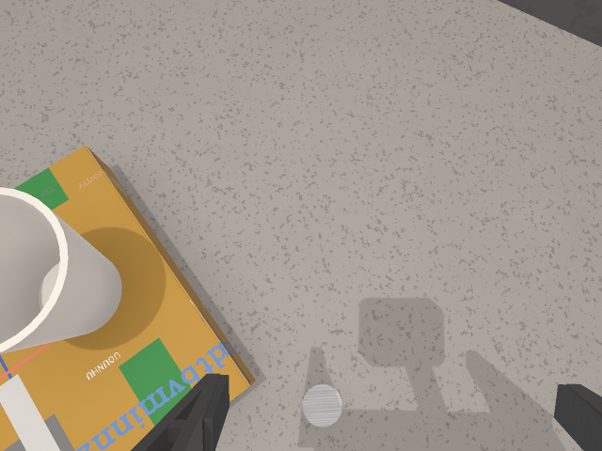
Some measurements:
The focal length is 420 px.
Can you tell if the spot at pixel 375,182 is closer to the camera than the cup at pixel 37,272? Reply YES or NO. NO
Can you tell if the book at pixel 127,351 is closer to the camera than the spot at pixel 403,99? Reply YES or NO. YES
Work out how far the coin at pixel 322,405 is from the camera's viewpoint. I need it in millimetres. Around 254 millimetres.
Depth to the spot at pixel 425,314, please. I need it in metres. Around 0.272 metres.
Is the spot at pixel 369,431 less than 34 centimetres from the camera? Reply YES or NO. YES
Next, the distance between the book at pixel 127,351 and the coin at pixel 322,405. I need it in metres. Approximately 0.117 metres.
